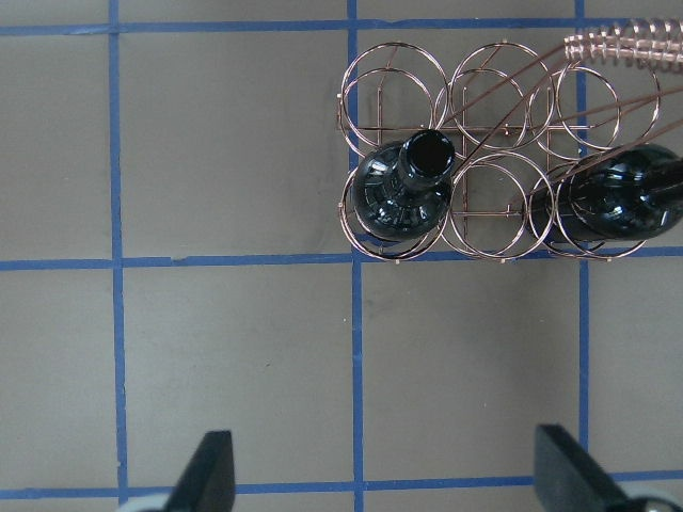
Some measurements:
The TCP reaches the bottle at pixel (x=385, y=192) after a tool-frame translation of 1 in to the right, 3 in up and 7 in forward.
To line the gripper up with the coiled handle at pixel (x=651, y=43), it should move 4 in to the right and 5 in up.
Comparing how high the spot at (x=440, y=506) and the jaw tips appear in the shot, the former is lower.
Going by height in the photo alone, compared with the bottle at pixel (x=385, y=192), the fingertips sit lower.
